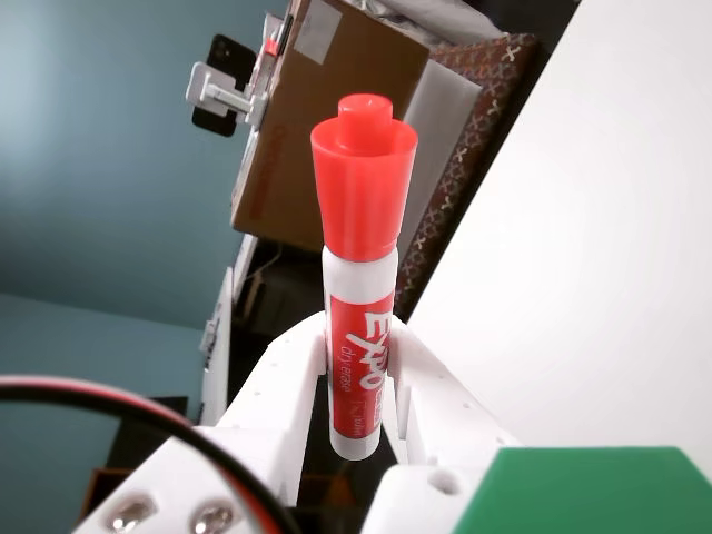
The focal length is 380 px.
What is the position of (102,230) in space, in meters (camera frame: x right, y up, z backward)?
(-1.687, 0.277, -2.602)

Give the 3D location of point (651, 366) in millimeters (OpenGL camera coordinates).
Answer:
(165, -52, -213)

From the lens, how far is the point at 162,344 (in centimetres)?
289.0

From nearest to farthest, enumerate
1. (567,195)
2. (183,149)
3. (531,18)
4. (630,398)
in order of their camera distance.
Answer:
1. (630,398)
2. (567,195)
3. (531,18)
4. (183,149)

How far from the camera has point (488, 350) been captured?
32.3 centimetres

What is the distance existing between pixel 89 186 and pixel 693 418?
2.987 meters

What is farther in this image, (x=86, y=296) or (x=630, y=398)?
(x=86, y=296)

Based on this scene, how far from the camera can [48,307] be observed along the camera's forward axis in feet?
9.052

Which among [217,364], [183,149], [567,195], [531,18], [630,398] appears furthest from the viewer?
[183,149]

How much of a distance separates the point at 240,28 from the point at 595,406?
2.706m

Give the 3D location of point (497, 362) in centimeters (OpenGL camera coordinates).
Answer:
(11.6, -7.3, -31.2)

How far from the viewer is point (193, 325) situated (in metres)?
3.116

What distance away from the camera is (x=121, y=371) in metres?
2.538

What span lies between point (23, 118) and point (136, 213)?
777 millimetres

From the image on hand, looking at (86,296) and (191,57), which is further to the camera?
(86,296)

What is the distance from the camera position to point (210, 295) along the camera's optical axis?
10.008ft

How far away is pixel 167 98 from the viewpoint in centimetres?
236.1

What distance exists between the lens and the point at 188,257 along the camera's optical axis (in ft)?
9.381

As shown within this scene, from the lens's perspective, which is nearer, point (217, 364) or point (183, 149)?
point (217, 364)

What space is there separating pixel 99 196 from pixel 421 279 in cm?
253.1

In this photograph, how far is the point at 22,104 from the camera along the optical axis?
2156 millimetres

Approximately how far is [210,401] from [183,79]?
1.887 m

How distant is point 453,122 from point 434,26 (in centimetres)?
73.6
